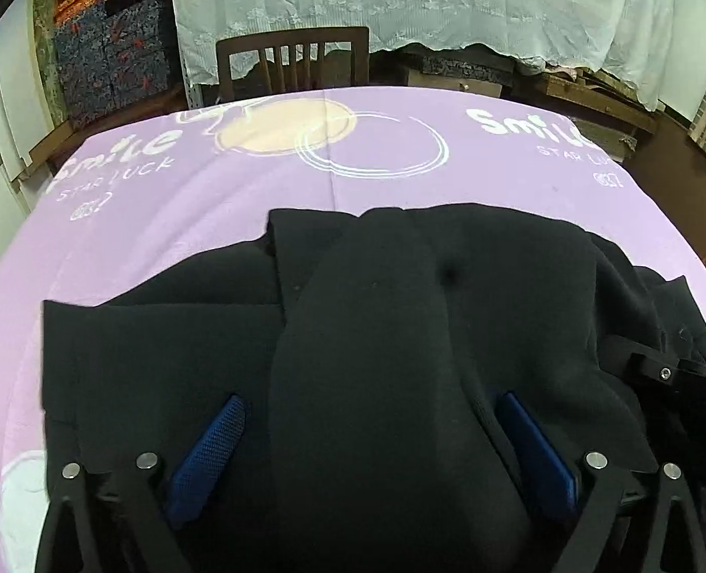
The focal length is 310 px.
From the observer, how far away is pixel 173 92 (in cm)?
79.4

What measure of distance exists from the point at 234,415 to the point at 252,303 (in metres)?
0.050

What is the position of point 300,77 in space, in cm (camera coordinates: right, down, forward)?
(-13.6, -52.4, 65.4)

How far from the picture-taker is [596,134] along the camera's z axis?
895mm

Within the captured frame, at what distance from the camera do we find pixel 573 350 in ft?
0.317

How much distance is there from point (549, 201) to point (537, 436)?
245mm

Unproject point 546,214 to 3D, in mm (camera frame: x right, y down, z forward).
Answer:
(164, -65, 228)

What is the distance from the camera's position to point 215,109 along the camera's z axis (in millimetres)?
362

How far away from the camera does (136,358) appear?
0.103m

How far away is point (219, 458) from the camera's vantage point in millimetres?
79

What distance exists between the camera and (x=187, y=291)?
0.127 m

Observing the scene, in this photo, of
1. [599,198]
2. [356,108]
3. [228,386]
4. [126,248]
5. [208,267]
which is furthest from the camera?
[356,108]

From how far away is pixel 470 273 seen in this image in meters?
0.114

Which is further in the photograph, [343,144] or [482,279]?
[343,144]

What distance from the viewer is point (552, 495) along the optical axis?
0.184 feet

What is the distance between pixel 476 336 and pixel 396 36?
0.971 metres

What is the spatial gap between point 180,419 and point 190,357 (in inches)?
0.99

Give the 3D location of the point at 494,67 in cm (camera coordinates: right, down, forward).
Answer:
(46.6, -76.7, 80.6)

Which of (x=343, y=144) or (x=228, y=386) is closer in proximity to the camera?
(x=228, y=386)

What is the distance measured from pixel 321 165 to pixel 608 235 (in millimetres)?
269

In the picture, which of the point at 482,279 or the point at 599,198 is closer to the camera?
the point at 482,279

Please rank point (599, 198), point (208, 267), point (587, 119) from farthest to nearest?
point (587, 119)
point (599, 198)
point (208, 267)

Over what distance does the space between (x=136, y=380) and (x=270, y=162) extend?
0.215m
